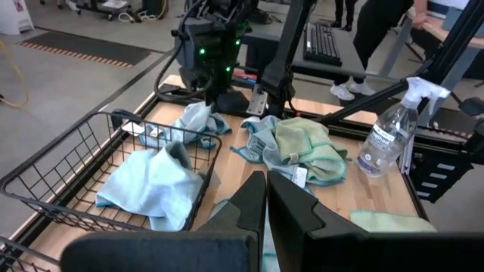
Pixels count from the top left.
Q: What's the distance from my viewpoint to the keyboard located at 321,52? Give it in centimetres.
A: 101.6 cm or so.
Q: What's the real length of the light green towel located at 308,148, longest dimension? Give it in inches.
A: I'd put the light green towel located at 308,148 at 8.0 in.
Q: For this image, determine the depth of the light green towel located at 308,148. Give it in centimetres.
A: 60.6 cm.
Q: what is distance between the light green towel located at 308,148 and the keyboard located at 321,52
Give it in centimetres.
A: ~58.5 cm
